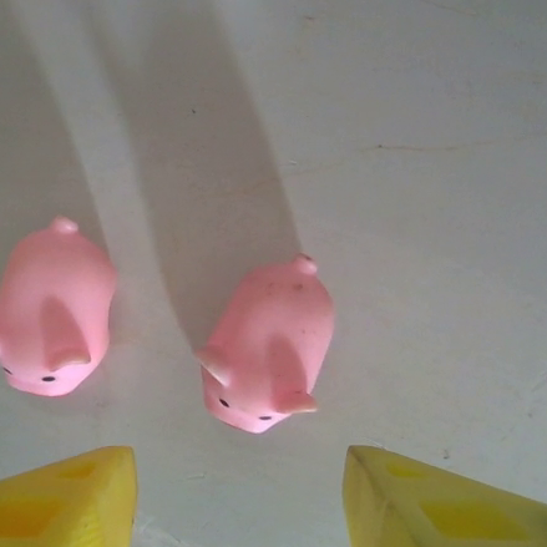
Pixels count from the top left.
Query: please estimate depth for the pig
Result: Approximately 12.1 centimetres.
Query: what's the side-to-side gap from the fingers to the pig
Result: Right 0.7 centimetres.
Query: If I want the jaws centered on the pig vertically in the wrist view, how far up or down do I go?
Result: Up 0.8 centimetres.
